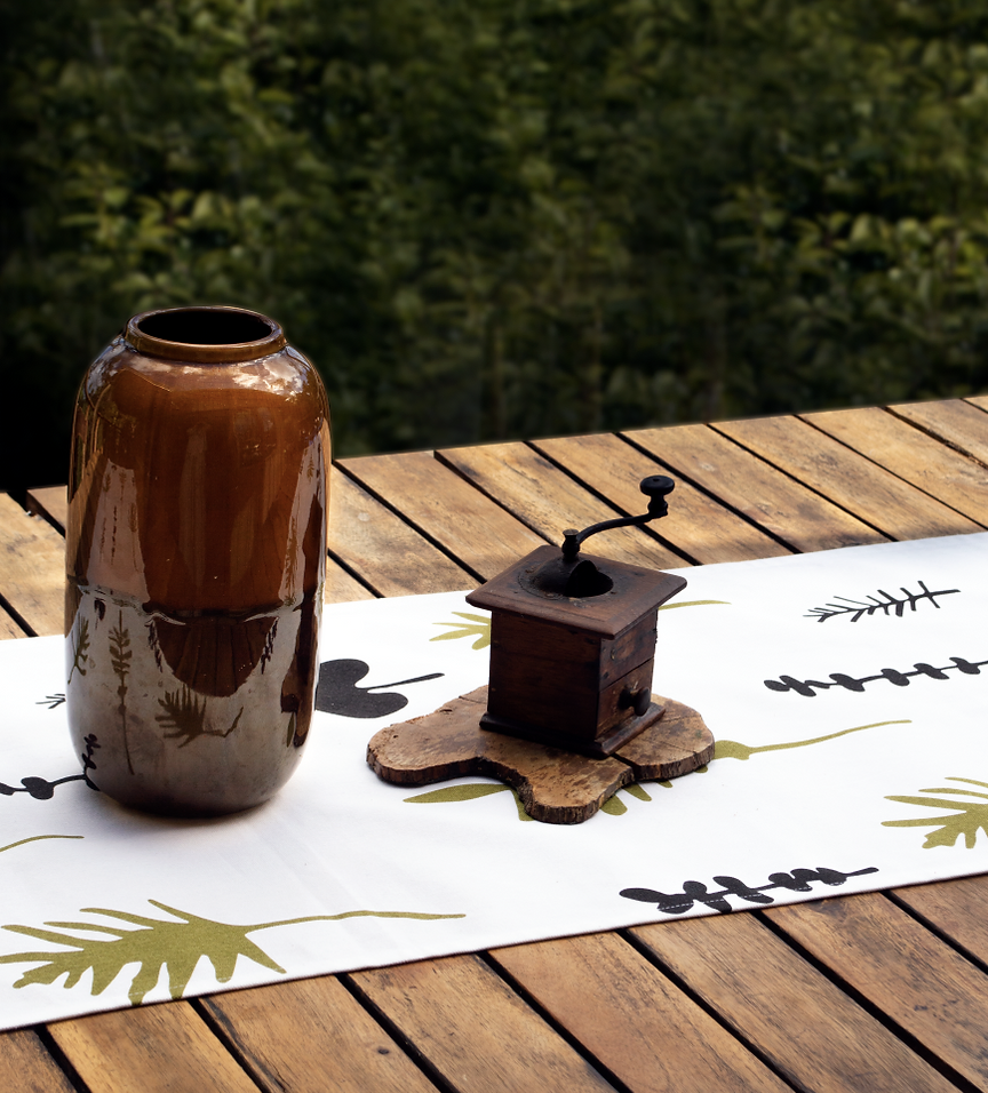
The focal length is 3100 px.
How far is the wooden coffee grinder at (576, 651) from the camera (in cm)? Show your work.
Edges: (466, 600), (655, 644)
True span: about 14.0 cm
Span in the image = sqrt((655 - 466)^2 + (644 - 600)^2) = 194 px
Depth = focal length * true span / span in the image = 3100 * 14.0 / 194 = 223.7 cm
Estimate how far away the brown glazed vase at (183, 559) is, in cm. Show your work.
Edges: (209, 306), (183, 815)
True span: about 34.7 cm
Span in the image = sqrt((209 - 183)^2 + (815 - 306)^2) = 510 px
Depth = focal length * true span / span in the image = 3100 * 34.7 / 510 = 210.9 cm
